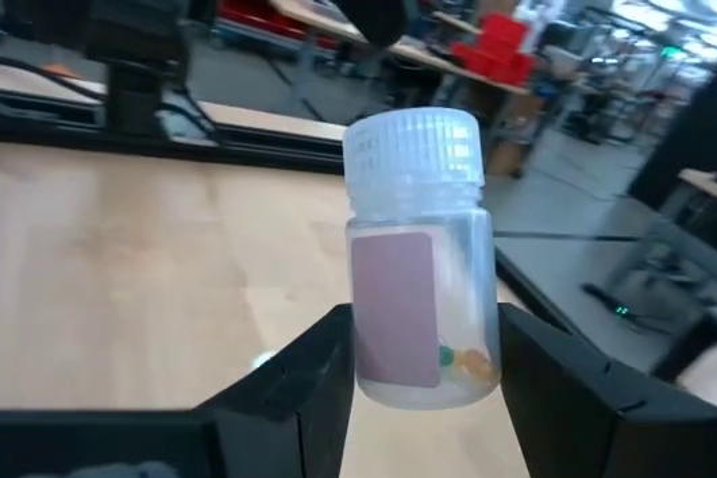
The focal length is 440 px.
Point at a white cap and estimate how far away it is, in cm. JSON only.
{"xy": [412, 146], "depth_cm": 9.1}
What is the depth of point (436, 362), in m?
0.089
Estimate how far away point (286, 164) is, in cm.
54.7
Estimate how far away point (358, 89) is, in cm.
449.9
